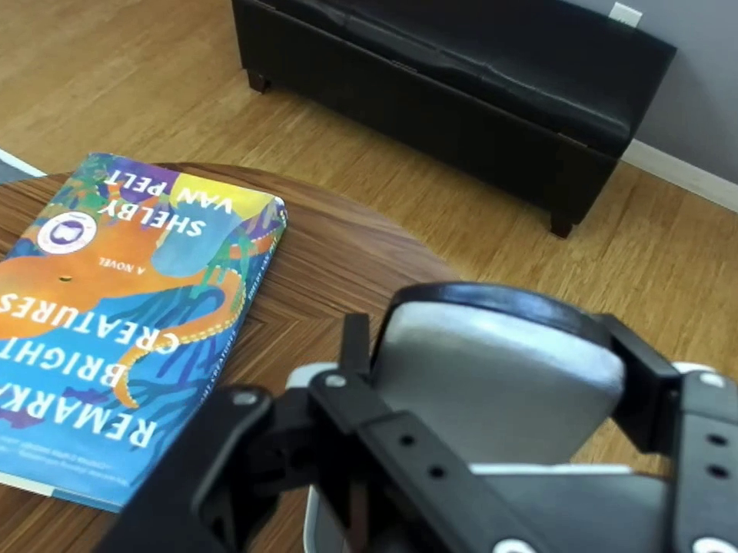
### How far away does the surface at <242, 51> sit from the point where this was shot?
Roughly 174.3 cm.

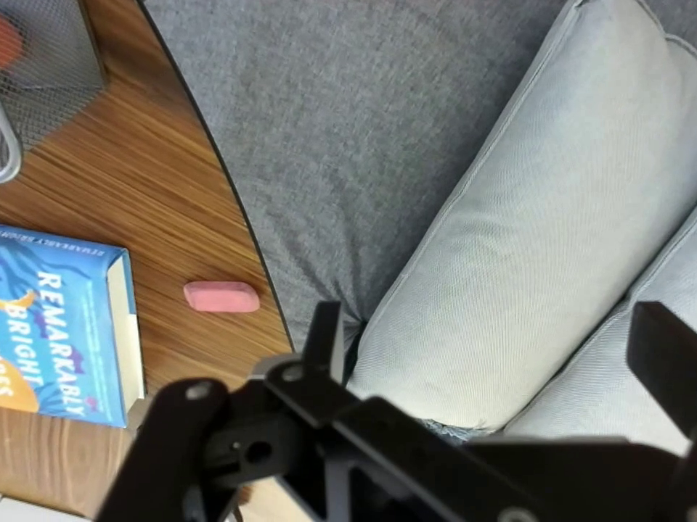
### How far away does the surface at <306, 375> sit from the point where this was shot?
Roughly 11.6 cm.

